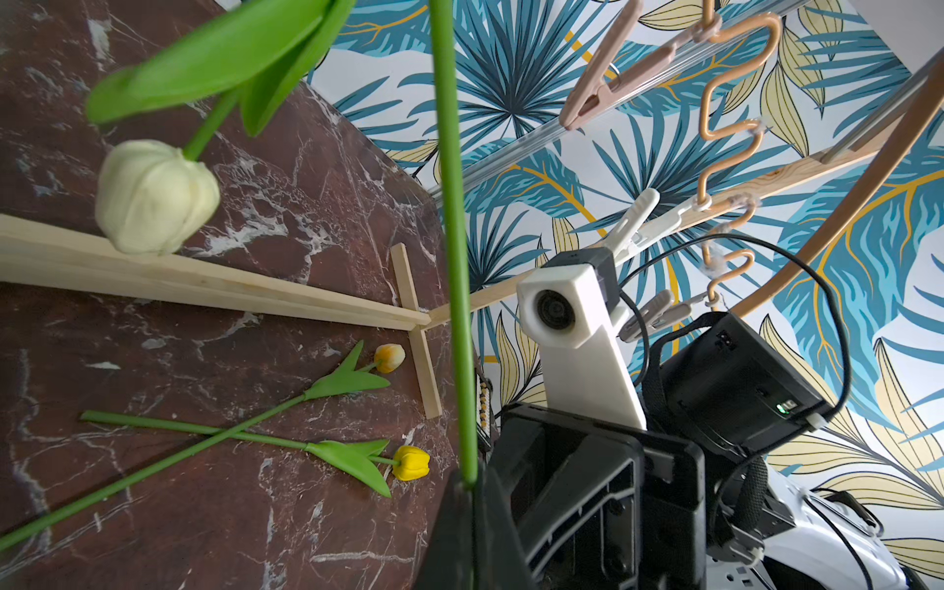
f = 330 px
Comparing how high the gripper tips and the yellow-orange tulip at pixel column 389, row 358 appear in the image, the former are lower.
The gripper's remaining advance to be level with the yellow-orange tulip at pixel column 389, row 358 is 0.281 m.
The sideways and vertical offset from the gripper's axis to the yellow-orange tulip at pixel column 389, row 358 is 0.105 m to the left and 0.172 m down.
